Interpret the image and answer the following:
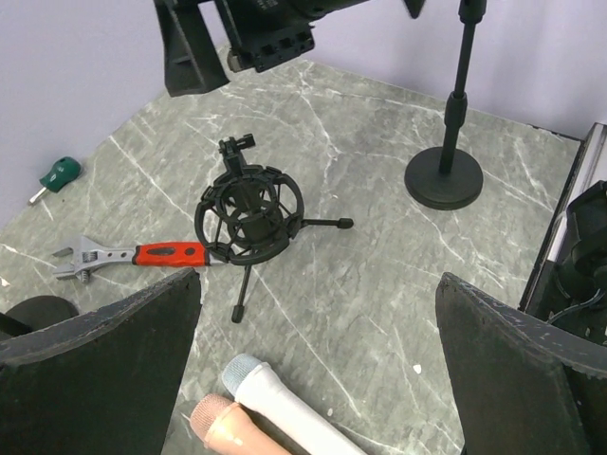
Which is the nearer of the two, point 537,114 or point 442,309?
point 442,309

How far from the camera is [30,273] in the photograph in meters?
0.598

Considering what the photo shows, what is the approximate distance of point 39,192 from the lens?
67.3cm

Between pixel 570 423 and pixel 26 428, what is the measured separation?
0.087 m

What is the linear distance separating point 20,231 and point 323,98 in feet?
1.713

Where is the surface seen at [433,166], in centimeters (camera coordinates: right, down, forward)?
(18.9, -8.8, 57.8)

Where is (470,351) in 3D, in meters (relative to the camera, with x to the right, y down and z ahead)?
(0.046, 0.034, 0.110)

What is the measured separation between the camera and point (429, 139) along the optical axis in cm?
63.0

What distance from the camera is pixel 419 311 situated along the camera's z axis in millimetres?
480

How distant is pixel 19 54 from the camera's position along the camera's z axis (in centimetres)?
58.5

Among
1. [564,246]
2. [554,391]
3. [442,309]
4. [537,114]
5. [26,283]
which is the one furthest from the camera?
[537,114]

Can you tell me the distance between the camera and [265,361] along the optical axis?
1.561 feet

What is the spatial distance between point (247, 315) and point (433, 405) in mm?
240

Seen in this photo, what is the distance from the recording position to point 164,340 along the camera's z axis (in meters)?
0.119

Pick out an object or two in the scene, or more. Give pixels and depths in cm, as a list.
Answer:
- white microphone [285, 403]: 41.0 cm

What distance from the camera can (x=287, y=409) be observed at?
407mm

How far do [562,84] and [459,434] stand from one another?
1.696ft

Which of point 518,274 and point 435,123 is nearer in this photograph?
point 518,274
